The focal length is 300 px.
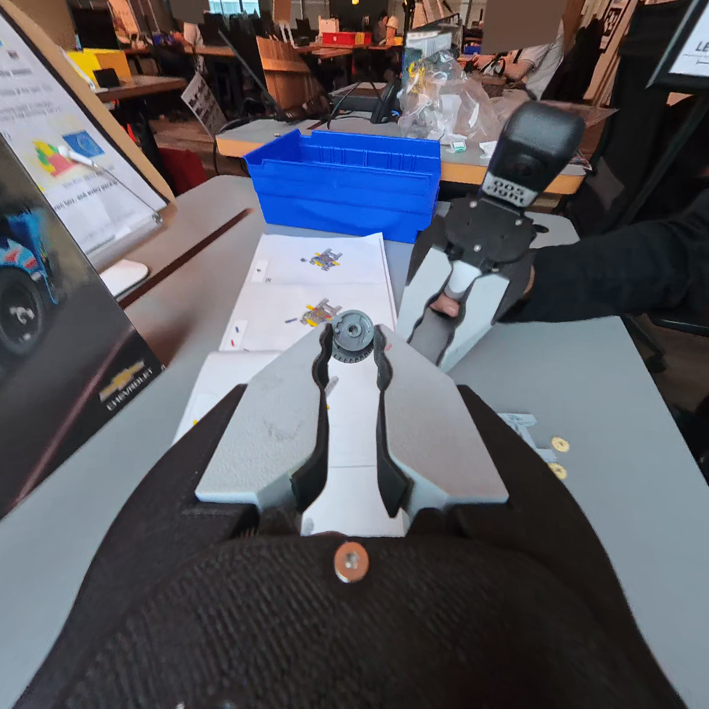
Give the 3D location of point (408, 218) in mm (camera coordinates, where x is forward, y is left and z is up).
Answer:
(451, -81, 206)

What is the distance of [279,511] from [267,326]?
0.29 meters

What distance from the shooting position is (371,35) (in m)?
4.60

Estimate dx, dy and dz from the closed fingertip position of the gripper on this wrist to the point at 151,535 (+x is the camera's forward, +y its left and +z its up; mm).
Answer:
(-96, 38, -49)

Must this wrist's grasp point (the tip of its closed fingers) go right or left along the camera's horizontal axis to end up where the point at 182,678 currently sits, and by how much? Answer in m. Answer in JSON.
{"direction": "left", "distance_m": 0.022}

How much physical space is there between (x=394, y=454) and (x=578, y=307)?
380 mm

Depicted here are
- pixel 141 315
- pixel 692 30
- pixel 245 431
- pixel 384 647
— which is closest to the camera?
pixel 384 647

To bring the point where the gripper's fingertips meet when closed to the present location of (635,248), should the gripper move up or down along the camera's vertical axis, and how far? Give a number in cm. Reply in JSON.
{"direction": "up", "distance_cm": 10.6}

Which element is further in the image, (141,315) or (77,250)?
(141,315)

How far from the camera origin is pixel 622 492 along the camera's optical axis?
0.22 meters

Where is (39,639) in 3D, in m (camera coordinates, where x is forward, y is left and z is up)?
(0.162, 0.172, -0.155)

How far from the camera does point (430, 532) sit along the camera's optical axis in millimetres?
57

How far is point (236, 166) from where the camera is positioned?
270.8 cm

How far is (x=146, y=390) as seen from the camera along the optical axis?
0.28 metres

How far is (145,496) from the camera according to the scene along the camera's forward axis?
2.49 inches

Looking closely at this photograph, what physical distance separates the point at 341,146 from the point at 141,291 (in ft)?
1.49

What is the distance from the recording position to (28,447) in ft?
0.68

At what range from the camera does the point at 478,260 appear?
249mm

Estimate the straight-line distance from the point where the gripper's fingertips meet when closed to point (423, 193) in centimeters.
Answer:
35.1

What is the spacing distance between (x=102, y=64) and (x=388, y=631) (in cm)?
258.0

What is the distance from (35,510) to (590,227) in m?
1.45

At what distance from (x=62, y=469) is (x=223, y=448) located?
25.1cm

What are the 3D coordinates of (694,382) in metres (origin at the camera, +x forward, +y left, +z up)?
(1.186, -1.354, -0.110)

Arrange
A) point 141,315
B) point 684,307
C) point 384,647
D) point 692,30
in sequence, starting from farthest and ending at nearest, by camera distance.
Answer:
point 692,30
point 684,307
point 141,315
point 384,647

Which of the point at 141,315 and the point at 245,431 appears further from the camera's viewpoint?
the point at 141,315

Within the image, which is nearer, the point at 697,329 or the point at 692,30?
the point at 697,329

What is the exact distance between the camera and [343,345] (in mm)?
144
